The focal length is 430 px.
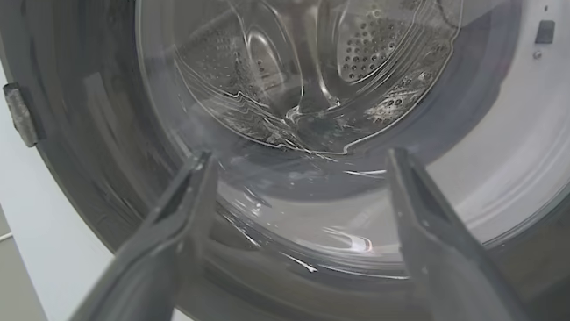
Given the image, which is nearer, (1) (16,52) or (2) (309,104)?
(1) (16,52)

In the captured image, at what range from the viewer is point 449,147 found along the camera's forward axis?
16.93 inches

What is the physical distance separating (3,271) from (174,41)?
0.713 meters

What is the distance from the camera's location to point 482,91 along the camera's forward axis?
40.4cm

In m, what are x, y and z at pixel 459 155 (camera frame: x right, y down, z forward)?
(0.177, -0.005, 0.431)

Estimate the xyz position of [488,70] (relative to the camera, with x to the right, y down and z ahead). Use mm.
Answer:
(193, -85, 394)

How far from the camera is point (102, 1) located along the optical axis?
1.014ft

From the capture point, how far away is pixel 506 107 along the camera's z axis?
404 millimetres

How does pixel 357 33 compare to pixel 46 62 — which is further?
pixel 357 33

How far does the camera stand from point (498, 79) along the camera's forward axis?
39.5cm

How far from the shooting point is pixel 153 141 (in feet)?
1.234

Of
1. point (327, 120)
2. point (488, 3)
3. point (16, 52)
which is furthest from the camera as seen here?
point (327, 120)

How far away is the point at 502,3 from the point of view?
363 millimetres

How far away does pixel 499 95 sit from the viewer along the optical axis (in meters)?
0.402

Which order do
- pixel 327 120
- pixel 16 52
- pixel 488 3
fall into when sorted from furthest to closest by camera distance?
pixel 327 120 > pixel 488 3 > pixel 16 52

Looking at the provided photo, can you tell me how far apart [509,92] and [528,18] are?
70 mm

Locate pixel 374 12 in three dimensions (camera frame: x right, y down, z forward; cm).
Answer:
(8.0, -13.4, 38.0)

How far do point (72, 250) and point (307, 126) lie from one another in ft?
0.856

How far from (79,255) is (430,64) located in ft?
1.290

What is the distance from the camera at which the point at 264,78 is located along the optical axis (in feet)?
1.342

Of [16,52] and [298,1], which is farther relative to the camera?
[298,1]

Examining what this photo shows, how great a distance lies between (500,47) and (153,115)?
1.044 ft

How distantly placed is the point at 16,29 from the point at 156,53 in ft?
0.325
